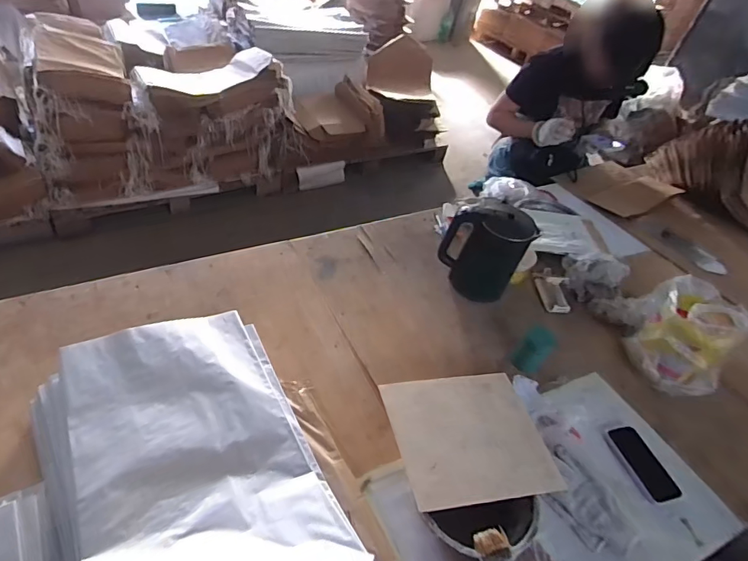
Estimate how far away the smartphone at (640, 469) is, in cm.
90.9
